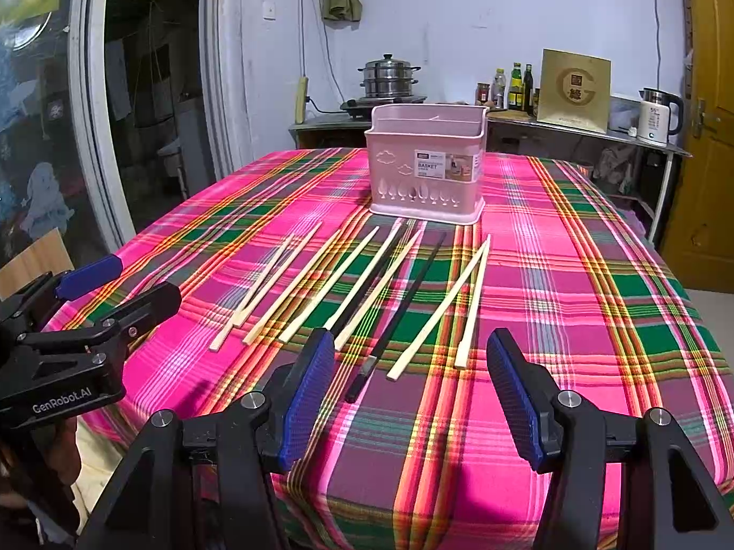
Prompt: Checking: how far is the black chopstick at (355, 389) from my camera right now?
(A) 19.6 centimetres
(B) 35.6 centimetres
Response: A

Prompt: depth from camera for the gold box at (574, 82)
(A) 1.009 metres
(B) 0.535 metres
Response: A

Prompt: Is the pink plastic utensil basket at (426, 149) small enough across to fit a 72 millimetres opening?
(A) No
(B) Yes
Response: A

